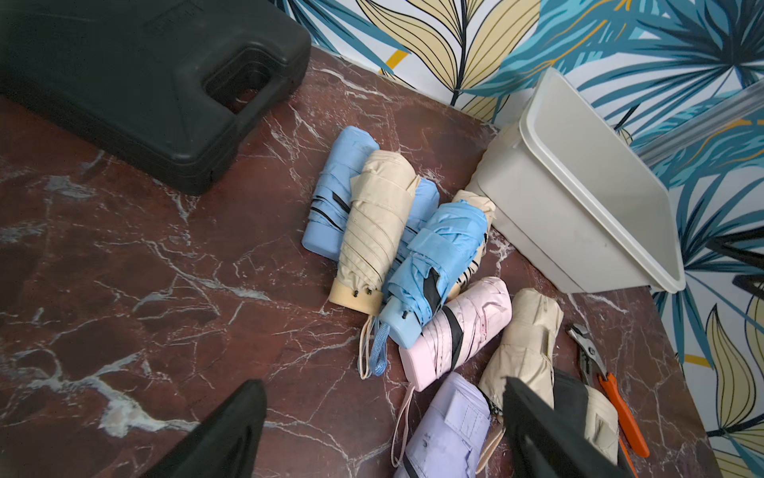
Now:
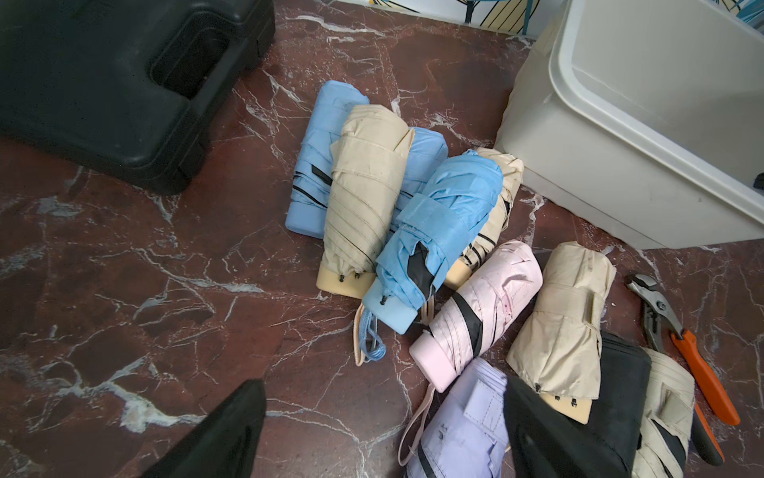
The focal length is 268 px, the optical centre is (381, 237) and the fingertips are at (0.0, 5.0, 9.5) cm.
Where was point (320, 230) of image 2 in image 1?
[335, 249]
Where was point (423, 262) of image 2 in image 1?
[434, 284]
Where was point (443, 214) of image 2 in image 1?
[448, 247]
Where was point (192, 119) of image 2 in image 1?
[234, 132]
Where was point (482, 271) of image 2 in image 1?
[467, 293]
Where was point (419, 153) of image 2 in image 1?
[419, 196]
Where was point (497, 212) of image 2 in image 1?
[479, 252]
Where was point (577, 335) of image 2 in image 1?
[537, 365]
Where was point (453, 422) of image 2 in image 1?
[435, 430]
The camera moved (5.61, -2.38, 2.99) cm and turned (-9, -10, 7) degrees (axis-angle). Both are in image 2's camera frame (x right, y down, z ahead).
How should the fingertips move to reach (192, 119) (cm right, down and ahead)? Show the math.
In image 1: (234, 132)
Lens distortion: small
With the camera's turn undone = (234, 132) rotated by (9, 10, -7) degrees = (269, 107)
Parallax in x = 269 - 192 = 77 px
Pixels from centre = 269 - 381 = -112 px
Depth = (focal length × move right - pixels from centre × move ahead) / parallax = (268 × 5.61 - (-112) × 2.99) / 77 = (1503.48 - (-334.88)) / 77 = 1838.36 / 77 = 23.9 cm
Right of the camera ≈ -16.8 cm
Down from the camera ≈ -9.9 cm
From the fingertips = (right, down, depth) - fingertips = (-16.8, -9.9, 23.9) - (0.0, 5.0, 9.5) = (-16.8, -14.9, 14.4) cm
Between the fingers? no
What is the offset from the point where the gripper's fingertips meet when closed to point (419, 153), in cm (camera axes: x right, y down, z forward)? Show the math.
In image 1: (419, 196)
Lens distortion: small
With the camera's turn undone = (419, 196) rotated by (9, 10, -7) degrees = (462, 141)
Parallax in x = 462 - 419 = 43 px
Pixels from centre = 462 - 381 = 81 px
Depth = (focal length × move right - pixels from centre × move ahead) / parallax = (268 × 5.61 - 81 × 2.99) / 43 = (1503.48 - 242.19) / 43 = 1261.29 / 43 = 29.3 cm
Right of the camera ≈ 4.2 cm
Down from the camera ≈ -8.6 cm
From the fingertips = (right, down, depth) - fingertips = (4.2, -8.6, 29.3) - (0.0, 5.0, 9.5) = (4.2, -13.6, 19.8) cm
Between the fingers? no
